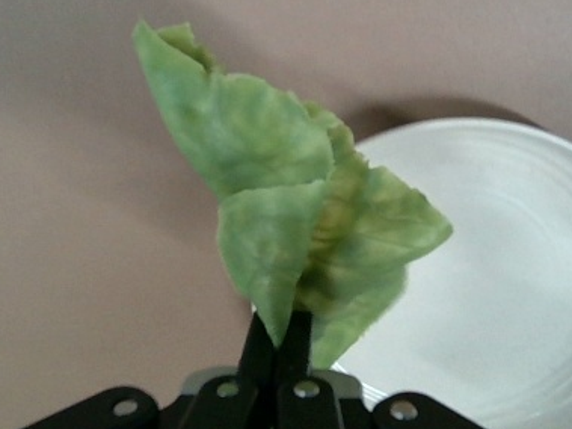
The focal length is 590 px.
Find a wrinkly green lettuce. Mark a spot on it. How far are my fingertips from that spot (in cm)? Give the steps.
Where the fingertips would meet: at (282, 363), depth ≈ 16.4 cm
Wrinkly green lettuce: at (322, 230), depth ≈ 15.2 cm
Ahead = object depth - fingertip depth = 15.2 - 16.4 = -1.2 cm
Right of the fingertips ≈ 1.1 cm
Down from the fingertips ≈ -3.9 cm
Distance = sqrt(ahead^2 + right^2 + down^2) = sqrt((-1.2)^2 + 1.1^2 + (-3.9)^2) = 4.2 cm
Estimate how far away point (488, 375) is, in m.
0.31
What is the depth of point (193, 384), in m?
0.13
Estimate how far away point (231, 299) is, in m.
0.32
